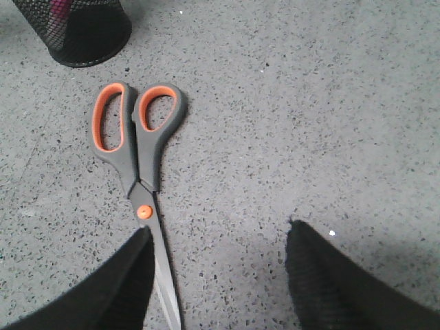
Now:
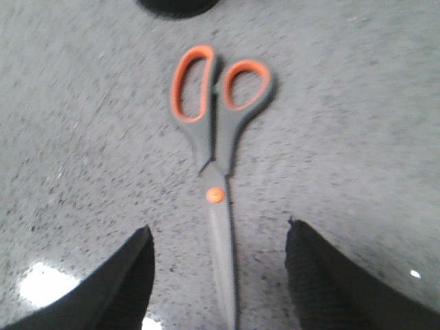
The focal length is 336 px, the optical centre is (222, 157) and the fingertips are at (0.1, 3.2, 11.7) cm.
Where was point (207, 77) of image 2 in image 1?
[123, 108]
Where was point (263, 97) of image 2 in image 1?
[175, 115]
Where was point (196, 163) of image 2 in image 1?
[124, 188]
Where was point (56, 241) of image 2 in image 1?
[2, 296]
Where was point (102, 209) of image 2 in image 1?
[42, 254]
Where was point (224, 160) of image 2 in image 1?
[149, 179]
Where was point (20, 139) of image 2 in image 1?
out of view
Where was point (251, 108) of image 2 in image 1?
[166, 126]
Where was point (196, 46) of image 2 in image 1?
[109, 84]
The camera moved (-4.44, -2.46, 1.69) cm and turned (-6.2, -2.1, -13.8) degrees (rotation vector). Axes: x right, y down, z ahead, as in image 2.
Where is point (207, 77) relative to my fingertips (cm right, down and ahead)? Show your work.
Match in image 1: (123, 108)
Lens distortion: small
With the camera's turn undone = (123, 108) rotated by (6.2, 2.1, 13.8) degrees = (153, 50)
Parallax in x = 153 - 207 = -54 px
Pixels from centre = 153 - 222 = -69 px
Depth = (focal length · move right - pixels from centre · move ahead) / parallax = (336 · (-4.44) - (-69) · 1.69) / (-54) = (-1491.84 - (-116.61)) / (-54) = -1375.23 / (-54) = 25.5 cm
Right of the camera = (x - centre x) · depth / focal length = (207 - 222) · 25.5 / 336 = -1.1 cm
Down from the camera = (y - centre y) · depth / focal length = (77 - 157) · 25.5 / 336 = -6.1 cm
From the fingertips = (right, down, depth) - fingertips = (-1.1, -6.1, 25.5) - (0.1, 3.2, 11.7) = (-1.2, -9.3, 13.8) cm
Between the fingers? no
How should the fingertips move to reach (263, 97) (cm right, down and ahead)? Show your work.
Match in image 1: (175, 115)
Lens distortion: small
With the camera's turn undone = (175, 115) rotated by (6.2, 2.1, 13.8) degrees = (202, 69)
Parallax in x = 202 - 263 = -61 px
Pixels from centre = 202 - 222 = -20 px
Depth = (focal length · move right - pixels from centre · move ahead) / parallax = (336 · (-4.44) - (-20) · 1.69) / (-61) = (-1491.84 - (-33.8)) / (-61) = -1458.04 / (-61) = 23.9 cm
Right of the camera = (x - centre x) · depth / focal length = (263 - 222) · 23.9 / 336 = 2.9 cm
Down from the camera = (y - centre y) · depth / focal length = (97 - 157) · 23.9 / 336 = -4.3 cm
From the fingertips = (right, down, depth) - fingertips = (2.9, -4.3, 23.9) - (0.1, 3.2, 11.7) = (2.8, -7.5, 12.2) cm
Between the fingers? no
